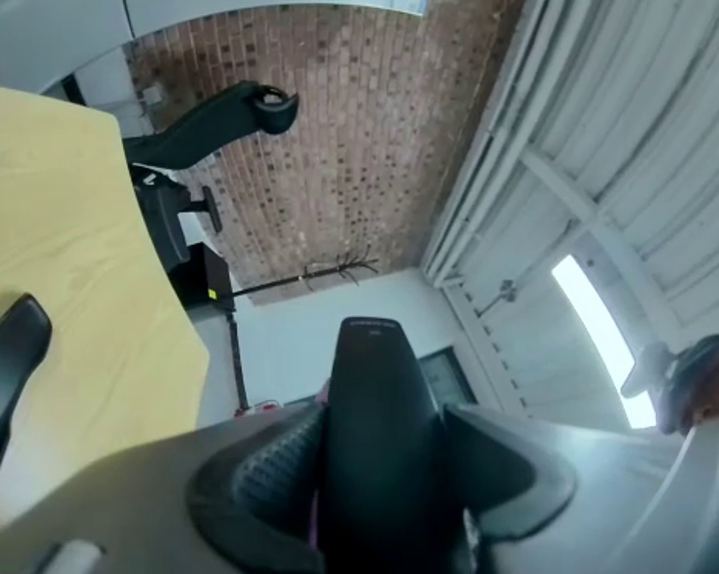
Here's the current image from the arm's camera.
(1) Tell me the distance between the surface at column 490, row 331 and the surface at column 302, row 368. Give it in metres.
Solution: 2.168 metres.
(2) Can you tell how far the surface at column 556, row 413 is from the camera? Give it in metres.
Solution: 1.603 metres.
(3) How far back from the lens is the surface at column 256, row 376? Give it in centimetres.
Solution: 228.7 centimetres.
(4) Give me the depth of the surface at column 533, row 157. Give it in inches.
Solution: 48.9 inches.
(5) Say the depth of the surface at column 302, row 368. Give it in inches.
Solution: 93.2 inches.
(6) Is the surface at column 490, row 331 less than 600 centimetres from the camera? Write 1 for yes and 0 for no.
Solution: 1
